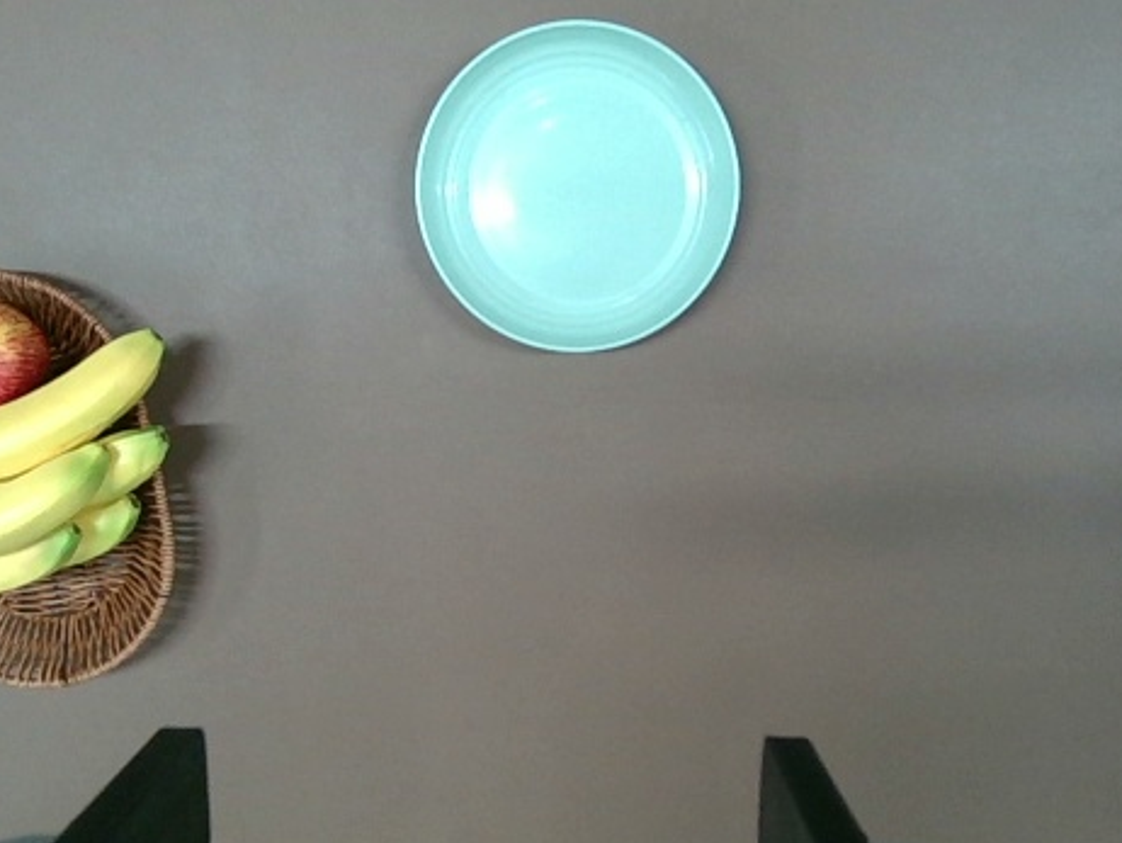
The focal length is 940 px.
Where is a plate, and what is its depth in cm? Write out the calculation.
Position in the image: (576, 156)
Opposite edges: (578, 20), (578, 351)
Apparent size = 351 - 20 = 331 px
True size: about 19.9 cm
Depth = focal length * true size / apparent size = 940 * 19.9 / 331 = 56.5 cm
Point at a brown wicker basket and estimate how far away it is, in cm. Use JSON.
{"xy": [64, 630], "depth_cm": 64.9}
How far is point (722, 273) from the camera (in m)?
0.608
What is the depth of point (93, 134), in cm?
60.2
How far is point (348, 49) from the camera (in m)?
0.590
